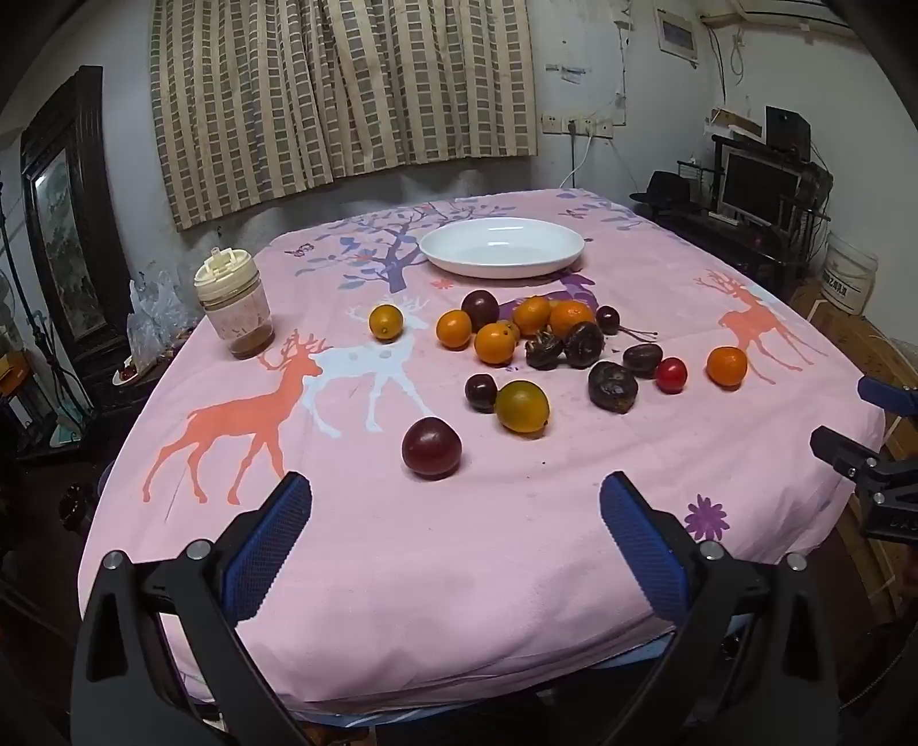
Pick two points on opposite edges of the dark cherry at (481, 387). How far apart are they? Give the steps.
True size: about 2.9 cm
Endpoints: (481, 373), (481, 411)
Size in the image = 411 - 373 = 38 px
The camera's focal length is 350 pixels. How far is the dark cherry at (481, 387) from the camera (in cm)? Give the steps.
Distance from the camera = focal length * true size / size in the image = 350 * 2.9 / 38 = 26.7 cm
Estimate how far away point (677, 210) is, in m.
1.059
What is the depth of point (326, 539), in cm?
19.6
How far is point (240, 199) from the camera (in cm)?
103.3
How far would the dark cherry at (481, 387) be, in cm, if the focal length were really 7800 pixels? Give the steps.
Distance from the camera = focal length * true size / size in the image = 7800 * 2.9 / 38 = 595.3 cm
